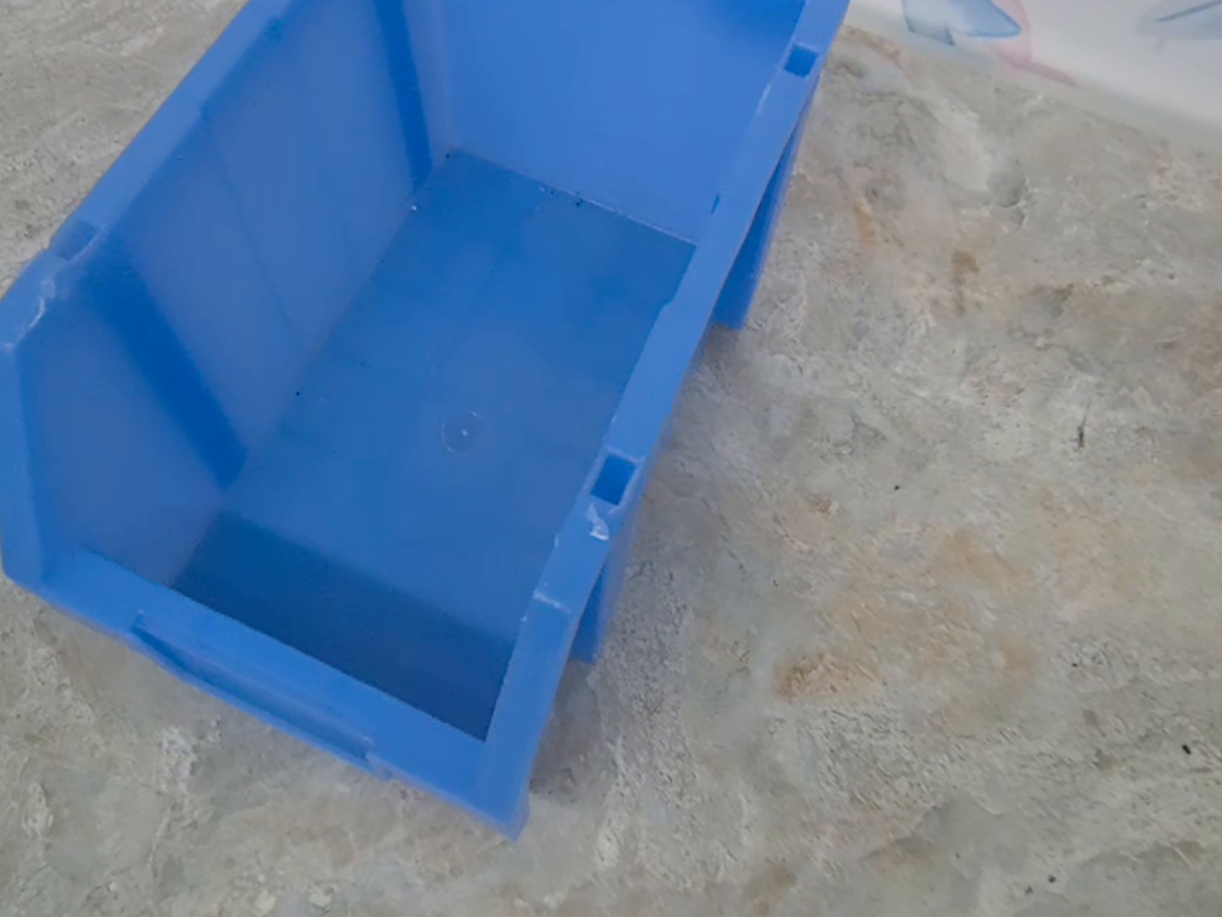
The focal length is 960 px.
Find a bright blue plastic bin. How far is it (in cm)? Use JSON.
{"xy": [330, 364], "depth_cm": 34.9}
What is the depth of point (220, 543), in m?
0.321
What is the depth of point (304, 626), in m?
0.312
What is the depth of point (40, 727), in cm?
29.8
